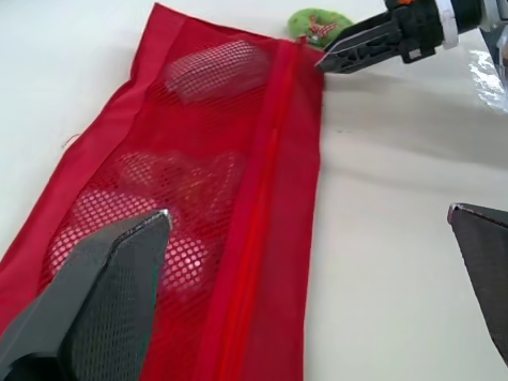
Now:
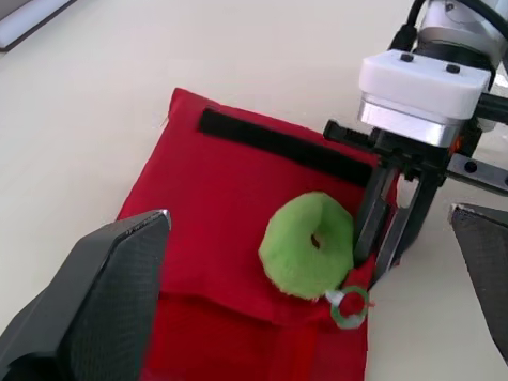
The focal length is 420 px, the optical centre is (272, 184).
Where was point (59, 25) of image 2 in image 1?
out of view
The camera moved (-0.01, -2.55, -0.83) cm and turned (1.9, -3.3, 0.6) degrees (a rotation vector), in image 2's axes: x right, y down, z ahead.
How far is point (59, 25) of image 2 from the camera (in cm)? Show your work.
In image 1: out of view, so can't triangulate
Depth by eye ≈ 53.9 cm
